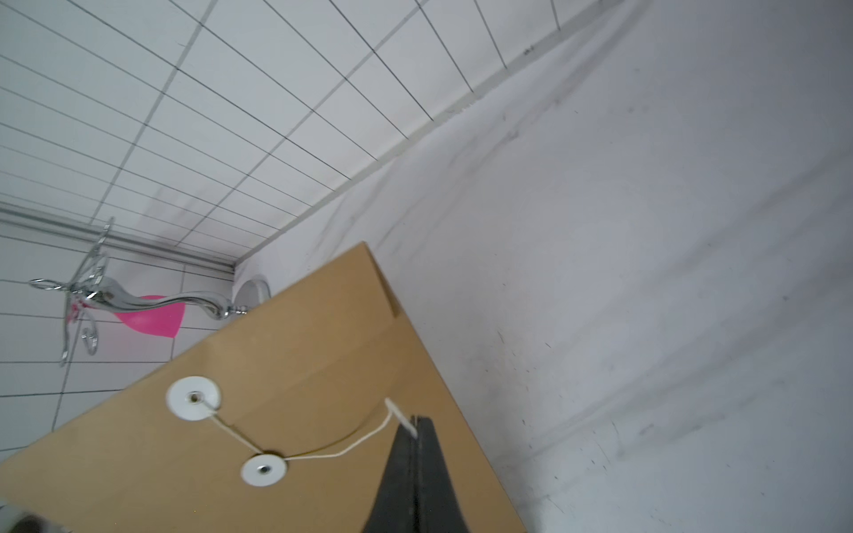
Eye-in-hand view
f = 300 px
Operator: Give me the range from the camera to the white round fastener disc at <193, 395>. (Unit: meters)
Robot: 0.163 m
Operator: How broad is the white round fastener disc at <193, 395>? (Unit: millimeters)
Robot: 29 mm
